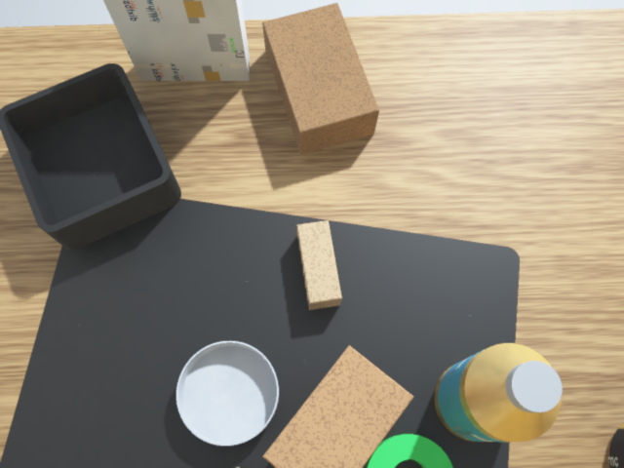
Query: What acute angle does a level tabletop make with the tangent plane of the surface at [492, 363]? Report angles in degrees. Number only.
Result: 58
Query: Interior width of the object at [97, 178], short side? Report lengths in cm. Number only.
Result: 10
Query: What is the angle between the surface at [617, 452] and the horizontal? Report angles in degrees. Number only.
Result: 90
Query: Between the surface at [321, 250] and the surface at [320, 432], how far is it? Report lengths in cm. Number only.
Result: 19
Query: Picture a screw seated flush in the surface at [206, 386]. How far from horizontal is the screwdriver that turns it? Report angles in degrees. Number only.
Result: 90
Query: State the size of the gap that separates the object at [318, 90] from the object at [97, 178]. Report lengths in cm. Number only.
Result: 11
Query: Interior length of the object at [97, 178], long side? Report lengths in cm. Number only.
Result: 12
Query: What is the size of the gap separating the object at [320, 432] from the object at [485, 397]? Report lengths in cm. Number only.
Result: 4
